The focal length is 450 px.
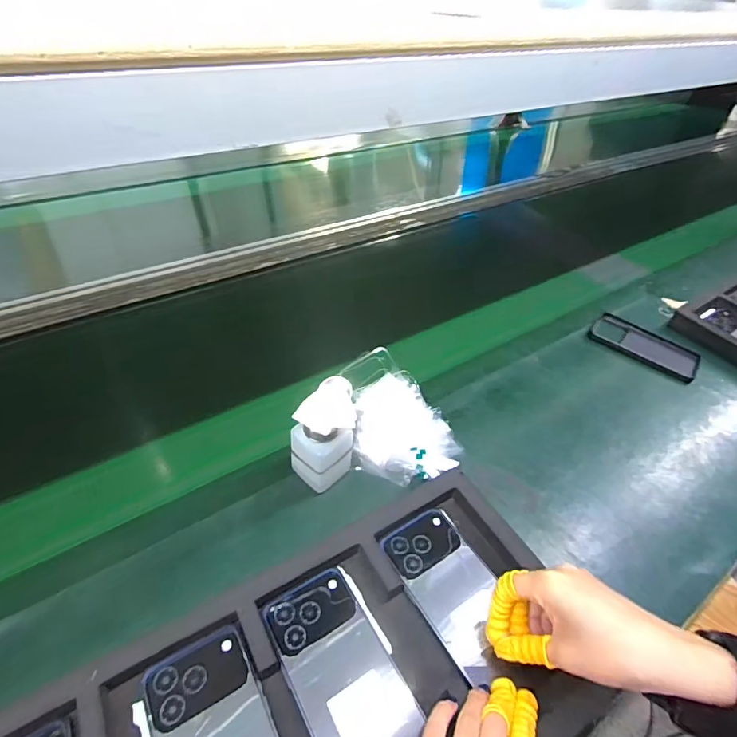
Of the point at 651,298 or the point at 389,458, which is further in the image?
the point at 651,298

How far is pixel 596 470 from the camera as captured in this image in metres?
0.56

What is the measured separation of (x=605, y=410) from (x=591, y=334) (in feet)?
0.59

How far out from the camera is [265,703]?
1.086 feet

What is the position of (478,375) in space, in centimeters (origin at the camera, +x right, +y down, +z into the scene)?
(15.9, 1.0, 65.2)

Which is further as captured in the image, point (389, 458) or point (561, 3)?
point (561, 3)

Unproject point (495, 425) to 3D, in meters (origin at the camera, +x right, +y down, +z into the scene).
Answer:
(0.165, 0.074, 0.583)

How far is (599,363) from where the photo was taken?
2.338 ft

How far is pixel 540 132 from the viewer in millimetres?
2497

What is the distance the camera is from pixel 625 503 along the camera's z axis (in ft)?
1.75

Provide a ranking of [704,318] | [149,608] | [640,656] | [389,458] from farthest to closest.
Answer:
[704,318] > [389,458] > [149,608] > [640,656]

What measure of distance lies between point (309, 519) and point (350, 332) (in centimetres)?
54.9

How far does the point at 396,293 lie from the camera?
1.03 meters

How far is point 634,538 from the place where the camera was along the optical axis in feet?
1.62

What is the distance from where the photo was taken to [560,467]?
0.55m

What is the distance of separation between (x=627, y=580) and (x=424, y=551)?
0.23 metres

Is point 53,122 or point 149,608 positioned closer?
point 149,608

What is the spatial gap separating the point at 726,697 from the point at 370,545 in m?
0.26

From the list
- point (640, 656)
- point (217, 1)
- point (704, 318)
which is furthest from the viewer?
point (217, 1)

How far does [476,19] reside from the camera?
1.96 metres

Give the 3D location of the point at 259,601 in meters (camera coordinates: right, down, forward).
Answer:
(-0.090, 0.193, 0.373)

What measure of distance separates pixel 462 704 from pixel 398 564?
0.377ft

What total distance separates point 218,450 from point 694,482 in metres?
0.61
